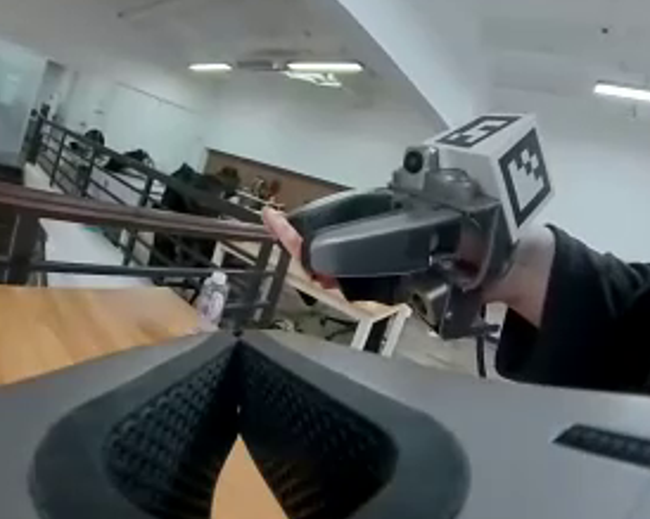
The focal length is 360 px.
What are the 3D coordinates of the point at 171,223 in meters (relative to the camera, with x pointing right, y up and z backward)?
(-0.488, 0.101, -1.088)

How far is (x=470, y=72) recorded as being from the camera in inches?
123.66

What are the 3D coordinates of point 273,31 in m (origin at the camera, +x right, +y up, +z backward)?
(-0.591, 3.051, -4.182)

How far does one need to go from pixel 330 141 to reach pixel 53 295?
471.6cm

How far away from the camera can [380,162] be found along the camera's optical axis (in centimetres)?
482.3

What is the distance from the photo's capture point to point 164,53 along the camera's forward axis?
480.9cm

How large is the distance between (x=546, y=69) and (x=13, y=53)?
7.556 metres

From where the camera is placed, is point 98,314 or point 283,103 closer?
point 98,314

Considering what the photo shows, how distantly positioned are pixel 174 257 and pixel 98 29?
483.1 cm

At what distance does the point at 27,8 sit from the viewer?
3294 millimetres

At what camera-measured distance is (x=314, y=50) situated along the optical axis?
4.413 metres

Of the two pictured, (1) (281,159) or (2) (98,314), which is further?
(1) (281,159)

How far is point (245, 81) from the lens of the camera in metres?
5.421

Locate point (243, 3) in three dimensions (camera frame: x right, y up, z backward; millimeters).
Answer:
(-892, 3089, -3556)

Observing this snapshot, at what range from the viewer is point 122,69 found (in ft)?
15.783

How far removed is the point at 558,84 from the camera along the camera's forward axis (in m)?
3.522

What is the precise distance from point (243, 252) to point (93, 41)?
17.367 ft

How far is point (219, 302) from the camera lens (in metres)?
0.784

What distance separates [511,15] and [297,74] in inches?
105.49

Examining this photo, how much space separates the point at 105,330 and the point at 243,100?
18.270 feet
